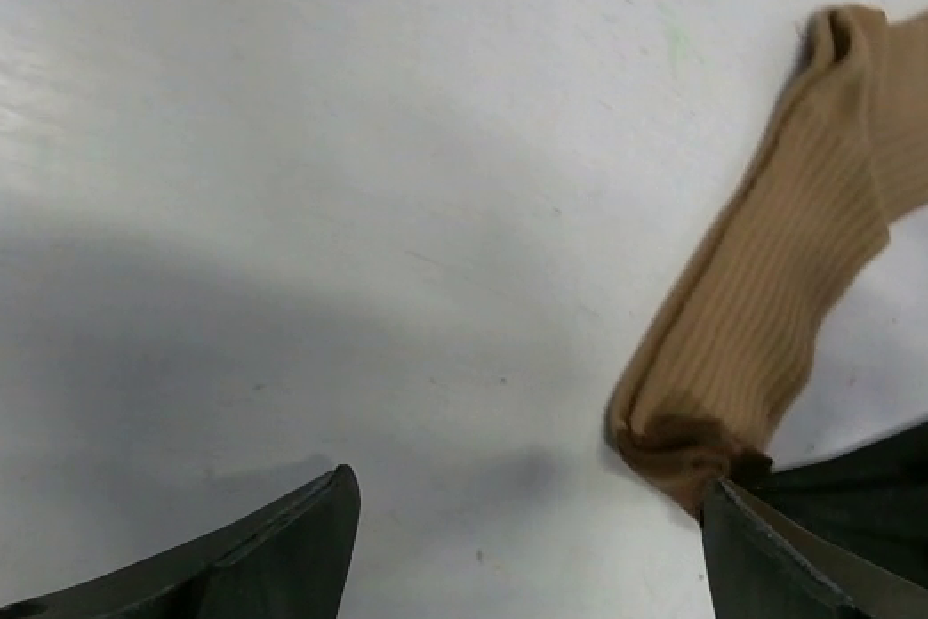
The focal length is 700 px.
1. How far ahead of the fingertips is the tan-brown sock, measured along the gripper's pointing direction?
The approach depth from the fingertips to the tan-brown sock is about 192 millimetres.
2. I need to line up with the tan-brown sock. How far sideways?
The side-to-side move that centers the gripper on the tan-brown sock is 144 millimetres right.
